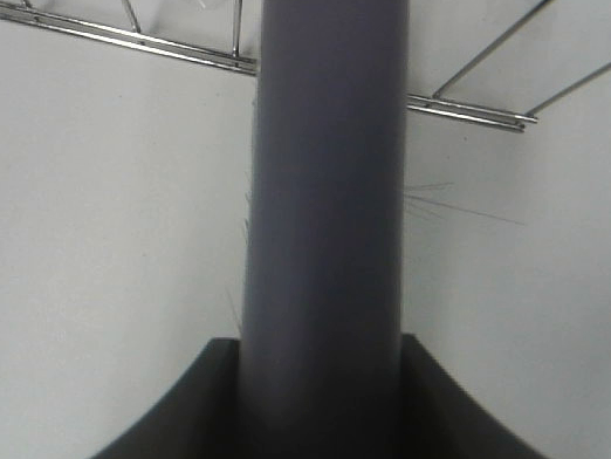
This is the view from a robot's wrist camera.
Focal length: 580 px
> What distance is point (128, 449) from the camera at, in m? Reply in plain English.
The camera is 0.077 m from point (128, 449).
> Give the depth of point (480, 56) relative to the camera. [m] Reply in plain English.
Depth: 0.228 m.
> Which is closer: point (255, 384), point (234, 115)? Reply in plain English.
Point (255, 384) is in front.
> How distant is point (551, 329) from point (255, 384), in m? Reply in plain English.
About 0.168 m.
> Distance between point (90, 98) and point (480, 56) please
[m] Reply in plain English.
Looks like 0.148 m.
